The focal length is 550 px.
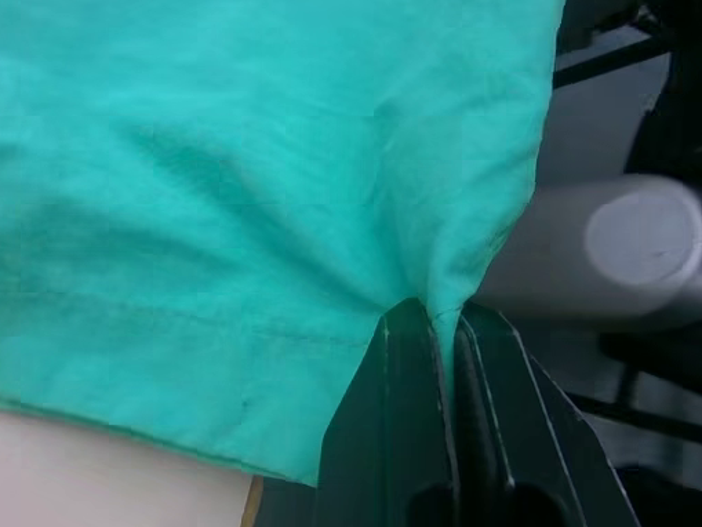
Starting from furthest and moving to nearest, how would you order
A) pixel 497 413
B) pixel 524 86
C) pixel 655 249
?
pixel 655 249, pixel 524 86, pixel 497 413

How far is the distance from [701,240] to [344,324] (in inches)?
9.98

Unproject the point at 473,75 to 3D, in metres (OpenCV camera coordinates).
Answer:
(0.022, -0.034, 0.096)

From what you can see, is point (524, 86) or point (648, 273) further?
point (648, 273)

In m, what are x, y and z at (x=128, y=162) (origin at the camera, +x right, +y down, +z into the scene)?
(-0.042, -0.019, 0.105)

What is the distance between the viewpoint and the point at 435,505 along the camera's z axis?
2.23 inches

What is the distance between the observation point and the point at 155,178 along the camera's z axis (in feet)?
0.345

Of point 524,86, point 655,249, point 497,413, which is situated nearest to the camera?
point 497,413

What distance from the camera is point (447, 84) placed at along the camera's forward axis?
0.099 meters

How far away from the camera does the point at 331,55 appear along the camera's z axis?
11.5 centimetres

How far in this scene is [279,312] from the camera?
0.347 feet

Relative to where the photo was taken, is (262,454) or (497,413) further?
(262,454)

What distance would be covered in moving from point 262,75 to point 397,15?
0.100 feet

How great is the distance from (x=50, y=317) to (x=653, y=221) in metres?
0.278

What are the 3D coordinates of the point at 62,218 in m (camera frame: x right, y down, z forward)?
(-0.053, -0.008, 0.101)

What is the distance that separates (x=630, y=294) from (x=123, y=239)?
273 millimetres

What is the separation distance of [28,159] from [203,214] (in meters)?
0.034

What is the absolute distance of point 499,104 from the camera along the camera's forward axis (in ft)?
0.302

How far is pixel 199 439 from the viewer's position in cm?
10.4

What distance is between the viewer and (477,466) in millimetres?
66

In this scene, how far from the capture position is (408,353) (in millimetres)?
74

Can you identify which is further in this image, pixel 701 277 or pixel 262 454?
pixel 701 277

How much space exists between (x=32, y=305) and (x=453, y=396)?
0.081 meters
